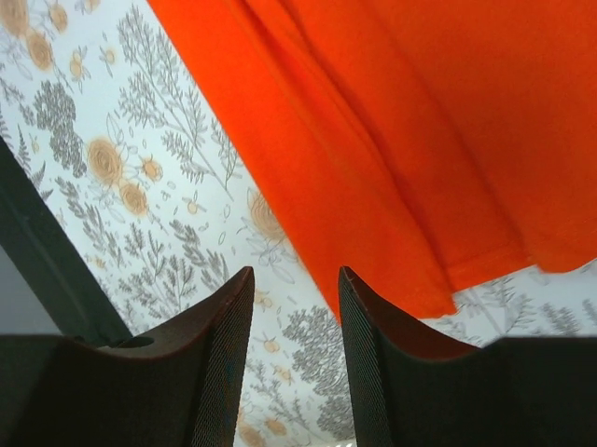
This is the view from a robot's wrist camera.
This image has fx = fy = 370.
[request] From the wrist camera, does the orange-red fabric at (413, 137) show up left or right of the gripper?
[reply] right
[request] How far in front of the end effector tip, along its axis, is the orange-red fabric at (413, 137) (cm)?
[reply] 9.4 cm
